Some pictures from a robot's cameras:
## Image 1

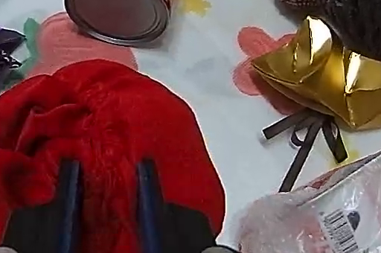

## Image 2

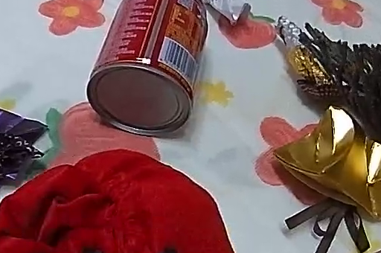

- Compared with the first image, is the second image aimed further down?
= no
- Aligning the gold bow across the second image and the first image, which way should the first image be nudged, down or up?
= down
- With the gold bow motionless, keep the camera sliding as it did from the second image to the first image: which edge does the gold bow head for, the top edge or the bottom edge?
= the top edge
